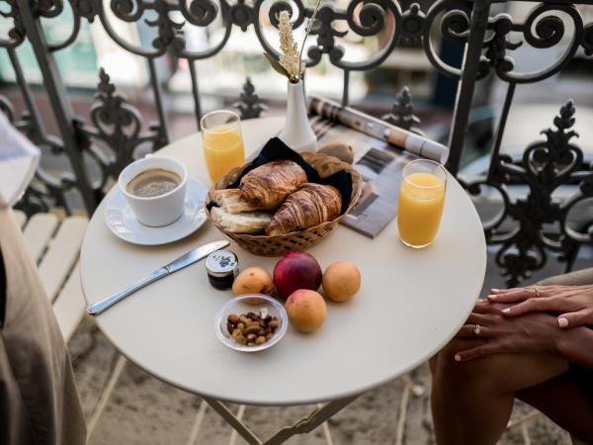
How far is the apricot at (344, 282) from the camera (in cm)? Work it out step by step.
Edges: (341, 260), (341, 303)
Physical size ≈ 8.3 cm
Apparent size = 303 − 260 = 43 px
Focal length ≈ 560 px
Depth = focal length × physical size ÷ apparent size = 560 × 8.3 ÷ 43 = 108.1 cm
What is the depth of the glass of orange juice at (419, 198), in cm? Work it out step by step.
Edges: (425, 159), (417, 248)
Physical size ≈ 19.3 cm
Apparent size = √((425 − 417)² + (248 − 159)²) = 89 px
Depth = focal length × physical size ÷ apparent size = 560 × 19.3 ÷ 89 = 121.4 cm
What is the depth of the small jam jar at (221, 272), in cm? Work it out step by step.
Edges: (223, 249), (223, 290)
Physical size ≈ 8.6 cm
Apparent size = 290 − 249 = 41 px
Depth = focal length × physical size ÷ apparent size = 560 × 8.6 ÷ 41 = 117.5 cm
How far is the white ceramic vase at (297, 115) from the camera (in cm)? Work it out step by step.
Edges: (288, 81), (304, 150)
Physical size ≈ 17.7 cm
Apparent size = √((304 − 288)² + (150 − 81)²) = 71 px
Depth = focal length × physical size ÷ apparent size = 560 × 17.7 ÷ 71 = 139.6 cm
